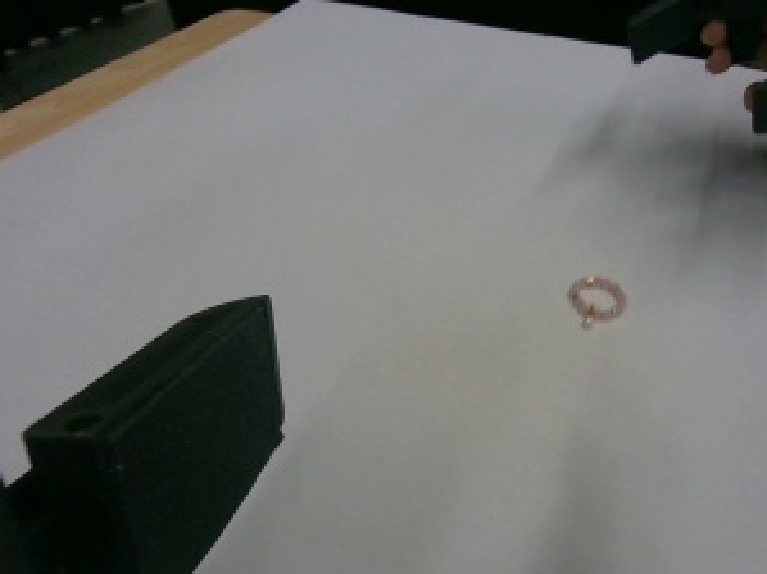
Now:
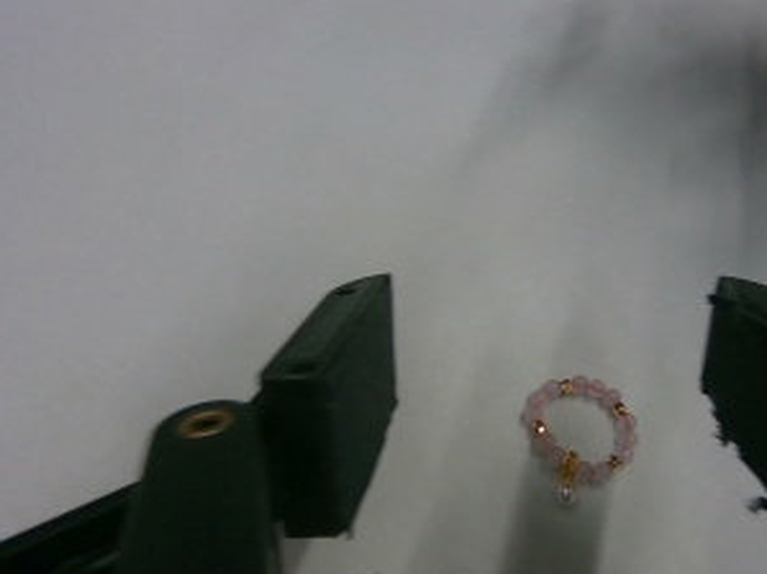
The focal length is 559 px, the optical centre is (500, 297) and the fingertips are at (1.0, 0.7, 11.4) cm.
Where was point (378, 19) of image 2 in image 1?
[487, 122]
